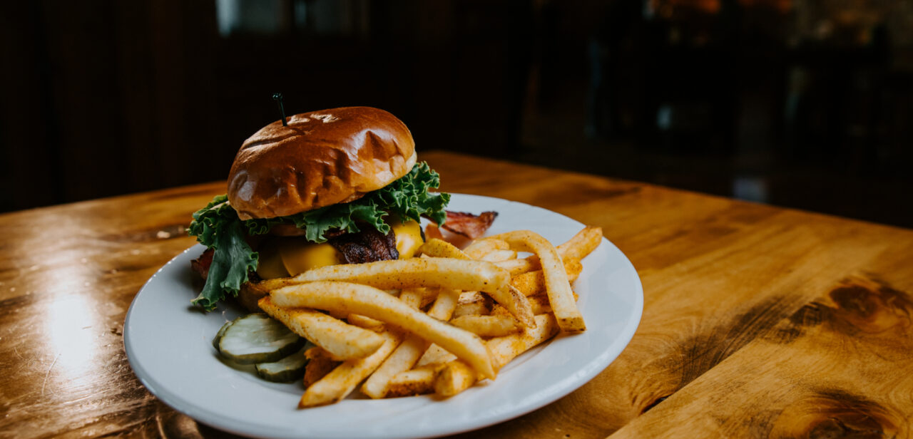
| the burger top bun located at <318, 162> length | 10.6 centimetres. |
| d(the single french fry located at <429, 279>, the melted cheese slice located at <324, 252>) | 10.2 centimetres. |
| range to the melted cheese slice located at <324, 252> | 43.5 centimetres. |
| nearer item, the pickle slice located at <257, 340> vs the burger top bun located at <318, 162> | The pickle slice. |
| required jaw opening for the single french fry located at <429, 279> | 1.4 centimetres. |
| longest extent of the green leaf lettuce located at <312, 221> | 13.9 centimetres. |
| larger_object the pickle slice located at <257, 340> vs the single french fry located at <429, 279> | The single french fry. |
